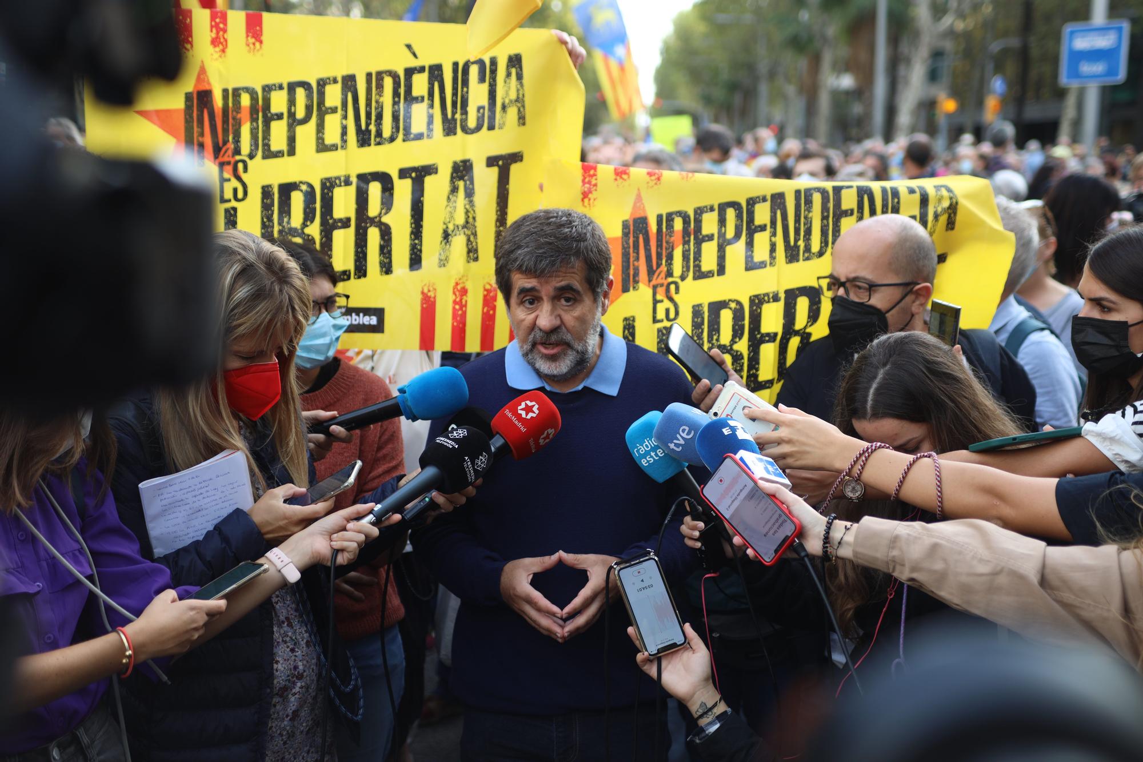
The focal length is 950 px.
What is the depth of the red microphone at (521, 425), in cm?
253.1
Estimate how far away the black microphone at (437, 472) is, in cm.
235.5
